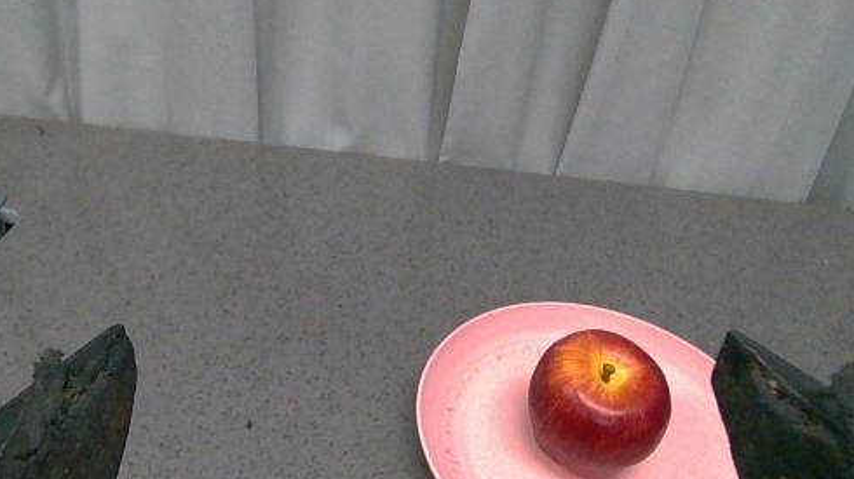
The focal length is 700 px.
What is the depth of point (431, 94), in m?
0.723
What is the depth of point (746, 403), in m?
0.092
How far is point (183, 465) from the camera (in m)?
0.417
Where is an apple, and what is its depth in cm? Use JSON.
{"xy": [602, 406], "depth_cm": 38.4}
